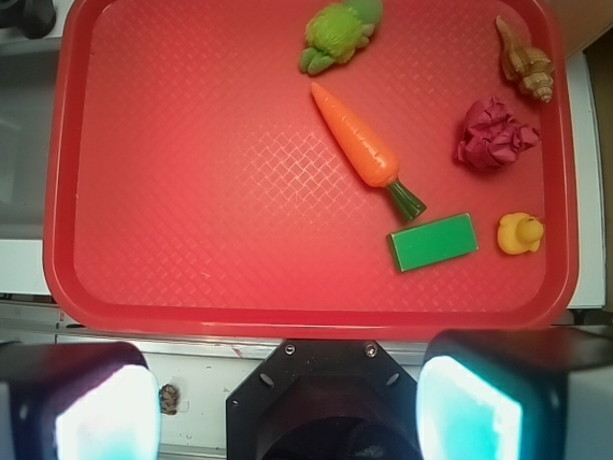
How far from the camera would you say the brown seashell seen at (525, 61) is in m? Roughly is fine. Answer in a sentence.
The brown seashell seen at (525, 61) has a depth from the camera of 0.27 m.
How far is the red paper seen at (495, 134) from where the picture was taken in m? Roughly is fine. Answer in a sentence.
The red paper seen at (495, 134) has a depth from the camera of 0.26 m.
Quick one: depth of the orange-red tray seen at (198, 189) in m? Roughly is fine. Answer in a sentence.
The orange-red tray seen at (198, 189) is at a depth of 0.28 m.
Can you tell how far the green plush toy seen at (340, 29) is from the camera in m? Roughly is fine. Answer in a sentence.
The z-distance from the camera to the green plush toy seen at (340, 29) is 0.26 m.
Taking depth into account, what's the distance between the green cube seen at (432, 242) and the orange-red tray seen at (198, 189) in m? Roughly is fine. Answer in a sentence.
A straight line from the green cube seen at (432, 242) to the orange-red tray seen at (198, 189) would be 0.18 m long.
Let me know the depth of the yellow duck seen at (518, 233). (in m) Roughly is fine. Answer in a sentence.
In camera coordinates, the yellow duck seen at (518, 233) has a depth of 0.27 m.
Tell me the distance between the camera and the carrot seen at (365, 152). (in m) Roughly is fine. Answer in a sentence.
The carrot seen at (365, 152) lies at roughly 0.26 m from the camera.
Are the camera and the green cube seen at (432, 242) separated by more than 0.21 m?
yes
